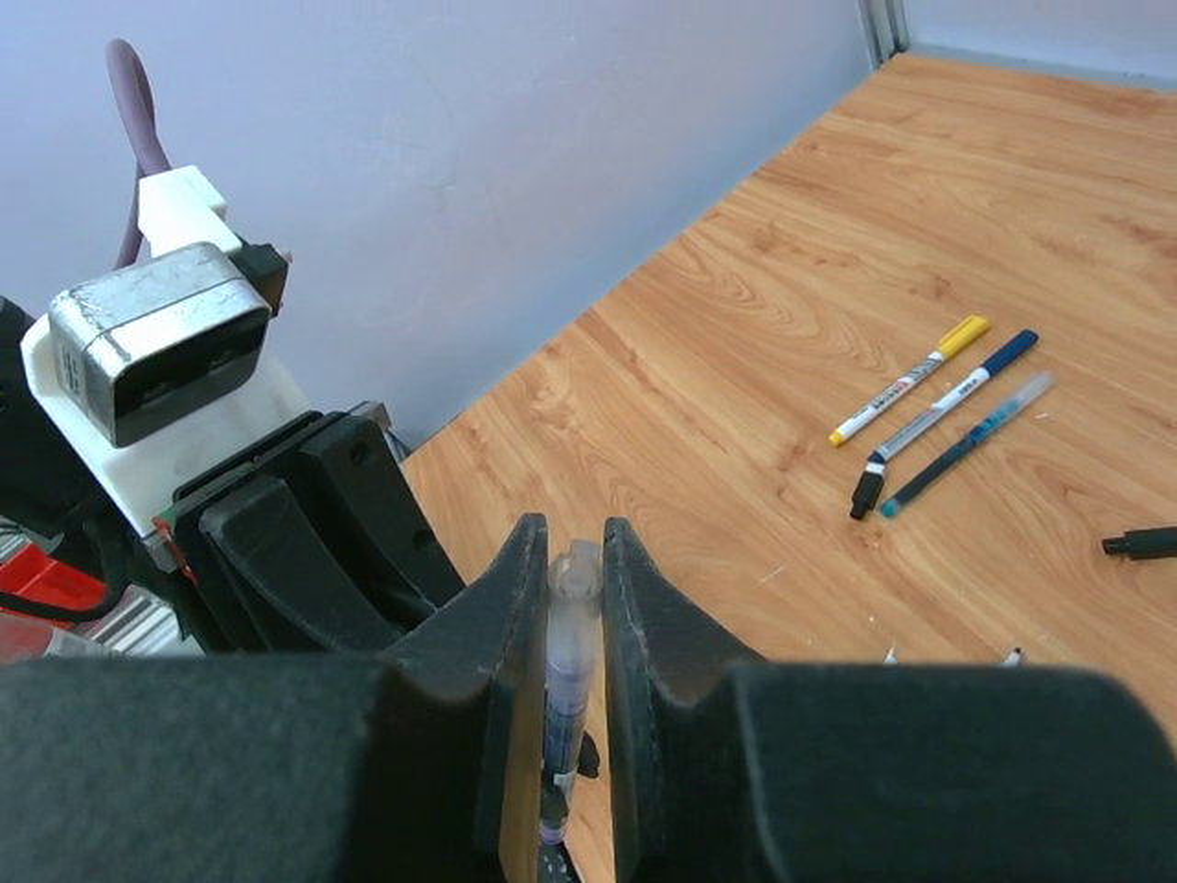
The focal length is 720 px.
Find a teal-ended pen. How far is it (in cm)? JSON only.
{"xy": [1039, 385], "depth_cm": 46.6}
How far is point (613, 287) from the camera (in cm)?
84.4
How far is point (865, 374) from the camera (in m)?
0.547
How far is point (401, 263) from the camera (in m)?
0.729
